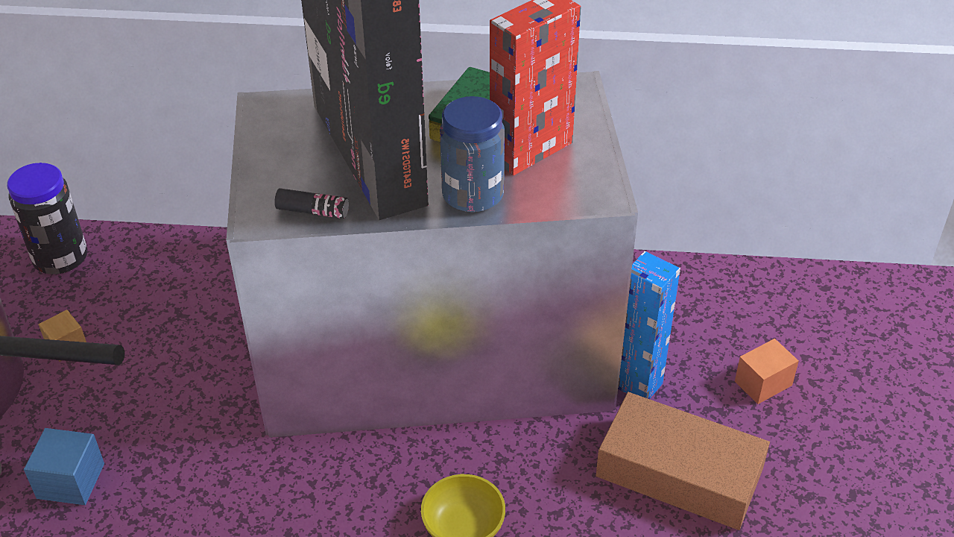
The image puts the spot at pixel (x=639, y=286) at a depth of 4.4 feet.
In camera coordinates, the block located at (x=766, y=371) has a depth of 4.7 feet.
The depth of the battery located at (x=311, y=203) is 4.0 feet.
